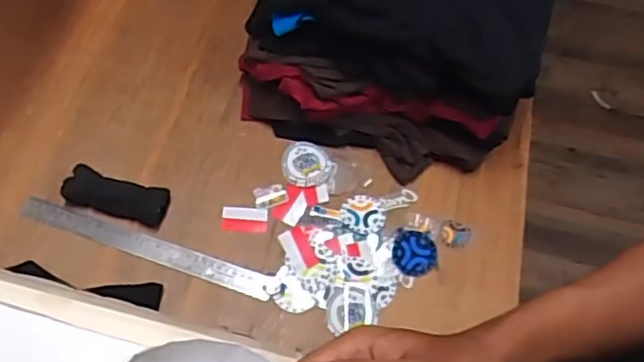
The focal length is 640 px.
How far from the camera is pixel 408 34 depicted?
2.380 feet

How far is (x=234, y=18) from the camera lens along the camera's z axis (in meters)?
0.940

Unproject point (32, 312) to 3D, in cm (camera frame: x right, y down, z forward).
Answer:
(-25.6, 11.6, 56.1)

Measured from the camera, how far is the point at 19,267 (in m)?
0.741

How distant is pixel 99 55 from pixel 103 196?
24.7 cm

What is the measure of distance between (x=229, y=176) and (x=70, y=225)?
0.203 meters

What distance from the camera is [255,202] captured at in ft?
2.661

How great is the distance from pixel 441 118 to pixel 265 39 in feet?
0.785

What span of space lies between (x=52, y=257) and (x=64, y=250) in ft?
0.052

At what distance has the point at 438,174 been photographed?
2.746 ft

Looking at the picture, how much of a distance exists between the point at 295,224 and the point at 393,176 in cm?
14.3

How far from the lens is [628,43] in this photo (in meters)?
1.988

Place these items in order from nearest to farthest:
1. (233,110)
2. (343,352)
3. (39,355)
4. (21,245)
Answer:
(343,352) → (39,355) → (21,245) → (233,110)

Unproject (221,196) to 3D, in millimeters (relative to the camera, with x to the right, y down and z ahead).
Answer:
(-129, 19, 816)

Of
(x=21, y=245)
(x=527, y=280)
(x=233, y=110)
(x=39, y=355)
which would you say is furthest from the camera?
(x=527, y=280)

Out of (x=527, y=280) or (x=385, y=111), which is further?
(x=527, y=280)

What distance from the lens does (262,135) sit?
0.859 meters

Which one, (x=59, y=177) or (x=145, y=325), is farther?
(x=59, y=177)

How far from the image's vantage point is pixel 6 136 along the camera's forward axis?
0.825 m

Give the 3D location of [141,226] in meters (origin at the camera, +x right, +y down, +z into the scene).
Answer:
(-0.222, 0.055, 0.780)

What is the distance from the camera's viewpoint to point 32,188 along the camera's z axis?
795 mm

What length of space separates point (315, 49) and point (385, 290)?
300 millimetres

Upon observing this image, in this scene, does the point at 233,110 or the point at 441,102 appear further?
the point at 233,110
